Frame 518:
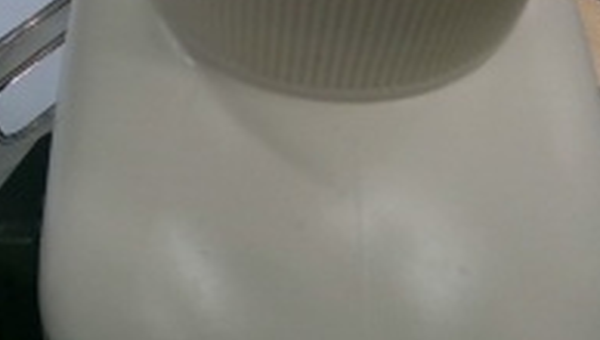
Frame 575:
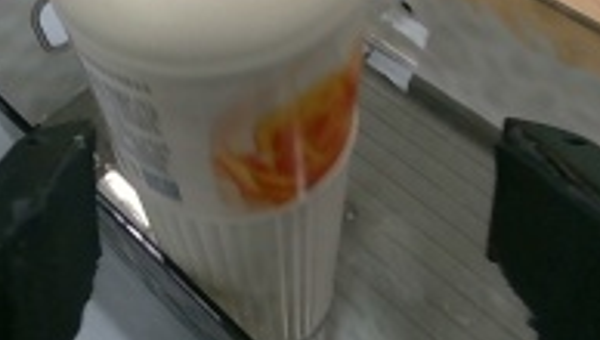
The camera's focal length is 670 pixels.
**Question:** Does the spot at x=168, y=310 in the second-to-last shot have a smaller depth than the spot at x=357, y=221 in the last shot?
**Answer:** Yep.

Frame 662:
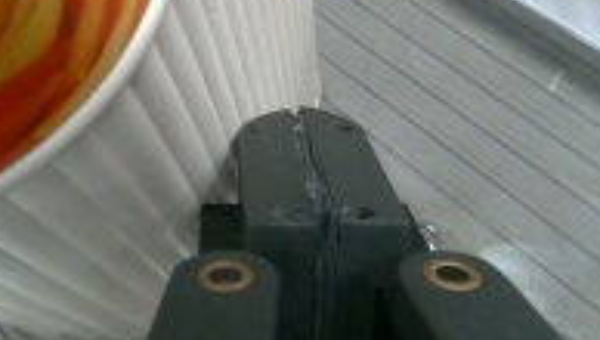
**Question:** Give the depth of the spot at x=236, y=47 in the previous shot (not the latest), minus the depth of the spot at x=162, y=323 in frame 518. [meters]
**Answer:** 0.039 m.

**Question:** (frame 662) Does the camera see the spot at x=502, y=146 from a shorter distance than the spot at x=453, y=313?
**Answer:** Nope.

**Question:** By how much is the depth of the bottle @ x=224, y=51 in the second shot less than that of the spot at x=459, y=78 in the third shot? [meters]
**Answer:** 0.084 m.

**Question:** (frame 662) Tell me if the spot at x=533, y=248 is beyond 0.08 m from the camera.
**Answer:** Yep.

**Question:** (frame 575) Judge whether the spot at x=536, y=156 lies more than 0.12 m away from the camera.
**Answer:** Nope.

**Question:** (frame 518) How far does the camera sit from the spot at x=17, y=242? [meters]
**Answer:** 0.071 m.

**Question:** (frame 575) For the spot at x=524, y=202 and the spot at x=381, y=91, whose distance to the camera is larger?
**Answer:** The spot at x=381, y=91.

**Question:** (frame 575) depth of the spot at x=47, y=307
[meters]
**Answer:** 0.077 m.

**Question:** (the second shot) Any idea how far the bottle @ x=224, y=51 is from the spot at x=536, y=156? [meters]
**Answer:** 0.047 m.

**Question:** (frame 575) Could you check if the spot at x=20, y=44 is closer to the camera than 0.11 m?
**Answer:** Nope.

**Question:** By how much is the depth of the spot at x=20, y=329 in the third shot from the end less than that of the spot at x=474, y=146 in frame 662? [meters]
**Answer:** 0.106 m.

